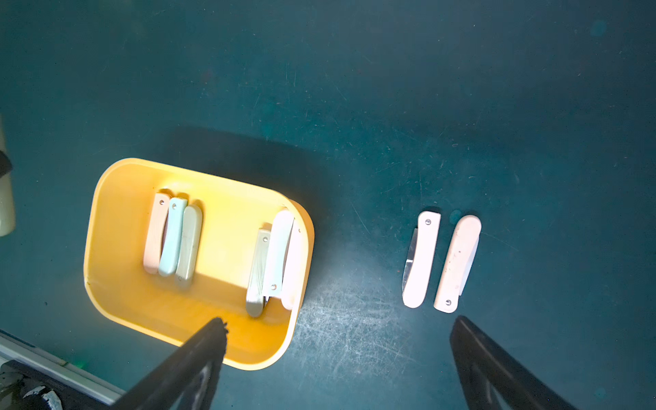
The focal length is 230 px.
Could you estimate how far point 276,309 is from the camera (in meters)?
0.28

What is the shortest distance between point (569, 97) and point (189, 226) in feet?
1.46

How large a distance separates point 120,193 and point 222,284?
0.15 metres

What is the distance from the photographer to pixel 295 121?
28.2 centimetres

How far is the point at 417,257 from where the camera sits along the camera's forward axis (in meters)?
0.25

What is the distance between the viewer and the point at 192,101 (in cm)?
30.6

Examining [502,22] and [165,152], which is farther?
[165,152]

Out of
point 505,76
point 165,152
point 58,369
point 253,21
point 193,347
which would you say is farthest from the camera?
point 58,369

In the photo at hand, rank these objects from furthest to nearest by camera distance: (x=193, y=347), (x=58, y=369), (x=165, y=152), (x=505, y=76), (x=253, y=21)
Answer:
(x=58, y=369) > (x=165, y=152) > (x=253, y=21) > (x=505, y=76) > (x=193, y=347)

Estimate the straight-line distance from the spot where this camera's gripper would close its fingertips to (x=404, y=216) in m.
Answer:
0.19

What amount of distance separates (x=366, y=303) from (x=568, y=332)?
203 millimetres

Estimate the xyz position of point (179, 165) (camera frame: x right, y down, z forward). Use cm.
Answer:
(-20.2, -4.7, 31.0)

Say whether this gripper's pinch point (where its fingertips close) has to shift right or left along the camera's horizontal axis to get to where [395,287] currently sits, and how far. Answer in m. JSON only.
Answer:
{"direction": "right", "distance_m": 0.076}

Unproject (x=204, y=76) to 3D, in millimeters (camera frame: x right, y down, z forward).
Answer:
(-165, -156, 304)

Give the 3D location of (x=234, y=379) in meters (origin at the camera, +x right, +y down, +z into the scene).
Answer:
(-0.122, 0.214, 0.297)

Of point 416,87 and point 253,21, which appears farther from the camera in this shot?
point 253,21

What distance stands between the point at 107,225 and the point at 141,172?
0.07m

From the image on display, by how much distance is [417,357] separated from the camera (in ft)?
0.85

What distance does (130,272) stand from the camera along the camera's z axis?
0.29 metres

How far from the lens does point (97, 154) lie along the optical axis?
33.3cm

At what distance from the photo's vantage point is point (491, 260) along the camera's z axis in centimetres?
24.5

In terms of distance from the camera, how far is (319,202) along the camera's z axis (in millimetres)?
277

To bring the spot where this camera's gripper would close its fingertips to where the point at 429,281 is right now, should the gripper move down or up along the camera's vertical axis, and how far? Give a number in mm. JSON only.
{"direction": "down", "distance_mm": 31}

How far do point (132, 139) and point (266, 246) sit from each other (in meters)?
0.24

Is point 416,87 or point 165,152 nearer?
point 416,87

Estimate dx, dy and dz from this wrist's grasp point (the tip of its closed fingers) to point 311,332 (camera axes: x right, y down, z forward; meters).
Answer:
(-0.021, 0.096, 0.184)

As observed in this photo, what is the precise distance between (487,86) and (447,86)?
0.04 meters
